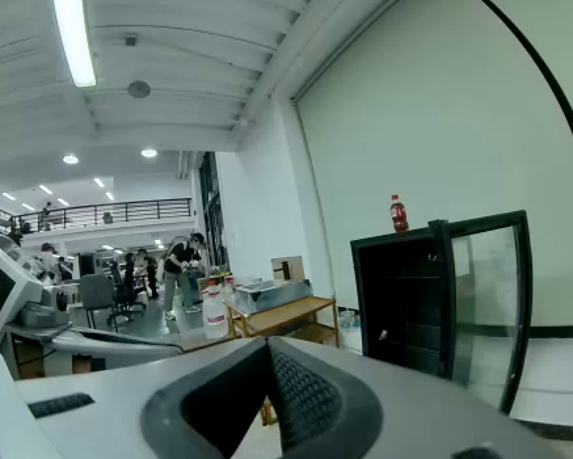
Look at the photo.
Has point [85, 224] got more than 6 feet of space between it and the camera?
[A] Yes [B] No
A

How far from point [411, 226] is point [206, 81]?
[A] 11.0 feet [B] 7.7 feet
B

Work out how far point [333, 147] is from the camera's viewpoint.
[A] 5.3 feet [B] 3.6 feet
A

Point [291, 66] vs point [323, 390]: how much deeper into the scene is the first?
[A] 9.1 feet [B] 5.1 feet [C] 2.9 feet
B

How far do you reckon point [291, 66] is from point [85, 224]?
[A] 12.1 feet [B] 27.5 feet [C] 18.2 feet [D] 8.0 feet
C

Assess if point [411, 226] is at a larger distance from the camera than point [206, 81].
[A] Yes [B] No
B

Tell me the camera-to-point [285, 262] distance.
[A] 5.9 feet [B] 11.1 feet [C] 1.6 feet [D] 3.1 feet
A

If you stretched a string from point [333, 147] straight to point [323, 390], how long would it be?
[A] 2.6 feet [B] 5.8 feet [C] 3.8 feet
B

